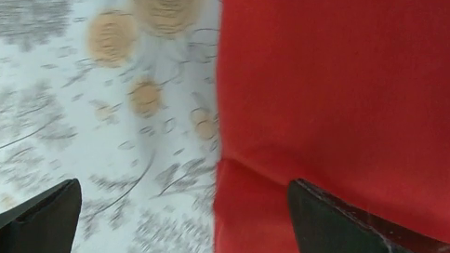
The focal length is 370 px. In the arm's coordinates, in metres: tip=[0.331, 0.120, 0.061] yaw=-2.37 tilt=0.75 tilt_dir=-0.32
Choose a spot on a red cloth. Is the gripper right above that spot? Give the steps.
Red cloth: pixel (349, 57)
Going straight down, the gripper lands at: (218, 159)
Gap right in the picture ≈ 0.057 m
Gap up in the picture ≈ 0.052 m
Picture right, in the arm's axes = (cos(yaw), sin(yaw)) = (cos(-2.37), sin(-2.37)) = (-0.717, -0.697)
Picture up, in the arm's axes = (-sin(yaw), cos(yaw)) = (0.697, -0.717)
Move = gap right × picture right + gap up × picture up = 0.057 × (-0.717, -0.697) + 0.052 × (0.697, -0.717) = (-0.005, -0.077) m
Target = tip + move = (0.331, 0.120) + (-0.005, -0.077) = (0.326, 0.043) m
Length of the move = √((-0.005)² + (-0.077)²) = 0.077 m
Lined up (within 0.02 m)? 0.077 ≥ 0.02, so no
